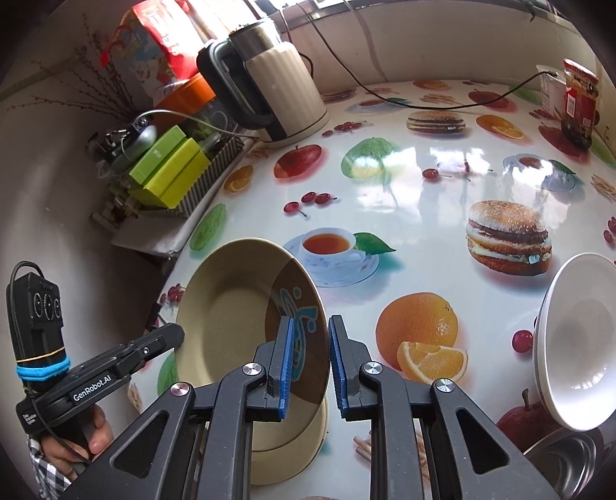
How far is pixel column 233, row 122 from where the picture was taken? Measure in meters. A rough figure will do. About 0.52 meters.
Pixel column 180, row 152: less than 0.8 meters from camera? Yep.
